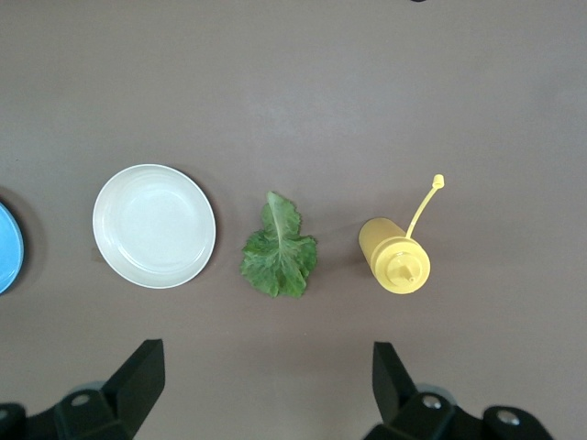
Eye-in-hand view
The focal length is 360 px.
**Should someone behind the camera, looking the same way, grab the yellow squeeze bottle at 398,261 with their right or left hand if they want to reach across their body?**
left

**Suppose the leaf is pushed on its left side, camera view. Does it slide toward the yellow squeeze bottle at 398,261?**
yes

